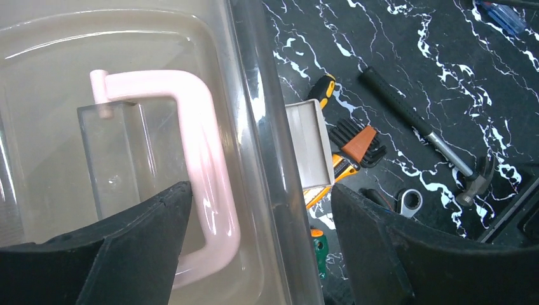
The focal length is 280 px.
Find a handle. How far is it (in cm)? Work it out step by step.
Pixel: (369, 76)
Edges: (364, 71), (430, 133)
Apparent span = √((430 - 364)² + (133 - 71)²) = 91 px
Actual span ≈ 12.8 cm
Distance = focal length · actual span / apparent span = 280 · 12.8 / 91 = 39.4 cm
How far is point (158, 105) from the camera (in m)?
0.16
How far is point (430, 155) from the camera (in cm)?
39.7
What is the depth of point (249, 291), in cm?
15.3
